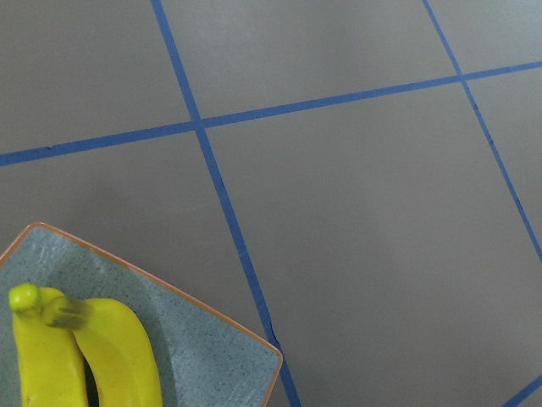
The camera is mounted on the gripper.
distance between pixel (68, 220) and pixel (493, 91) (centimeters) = 59.8
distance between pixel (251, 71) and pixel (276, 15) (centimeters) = 9.1
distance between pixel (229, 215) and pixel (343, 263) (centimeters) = 13.3
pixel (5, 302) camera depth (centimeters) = 25.6
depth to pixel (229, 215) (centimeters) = 38.7
